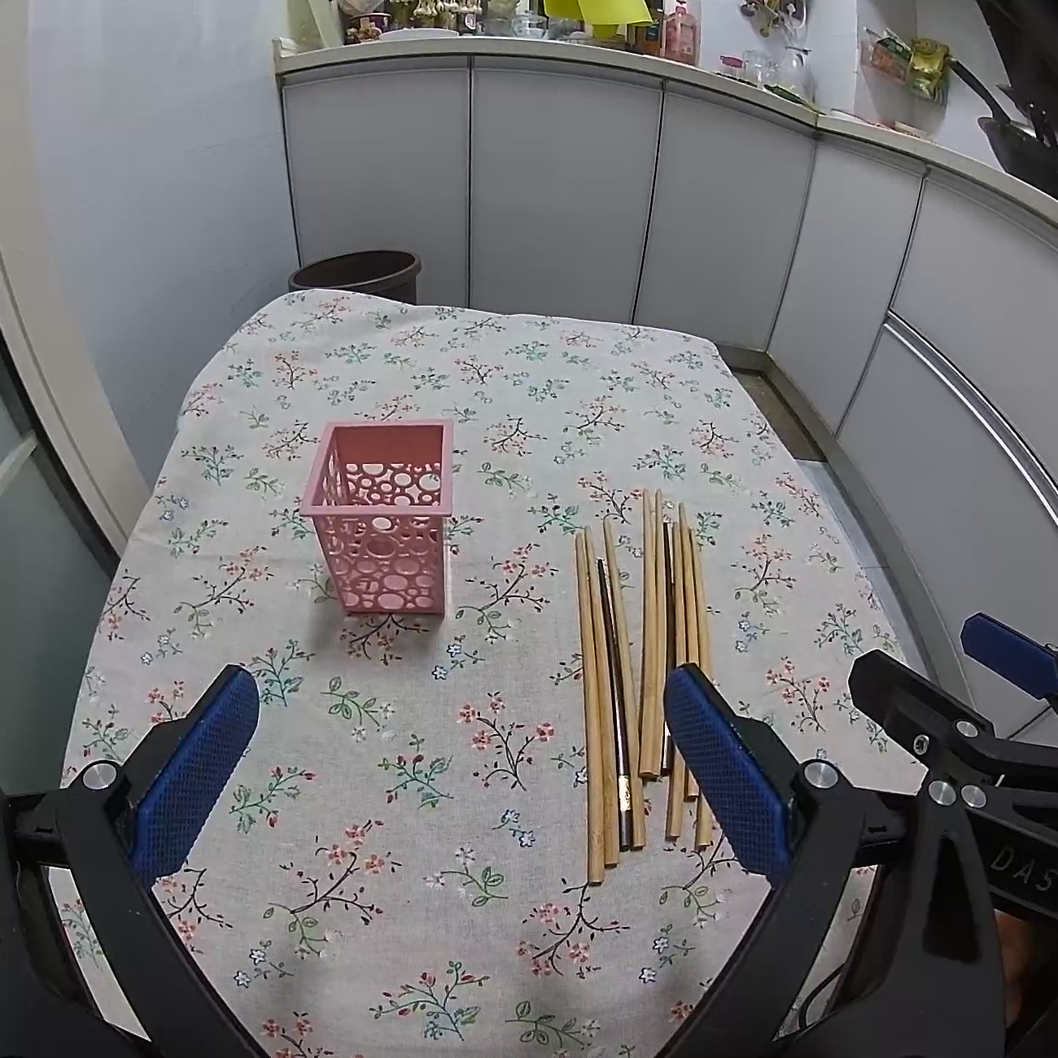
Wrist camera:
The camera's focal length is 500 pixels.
The picture puts the dark bin at a depth of 80 centimeters.
A grasp on the pink lattice holder requires a jaw opening of about 7 centimeters.
The span of the pink lattice holder along its longest direction is 12 centimeters.
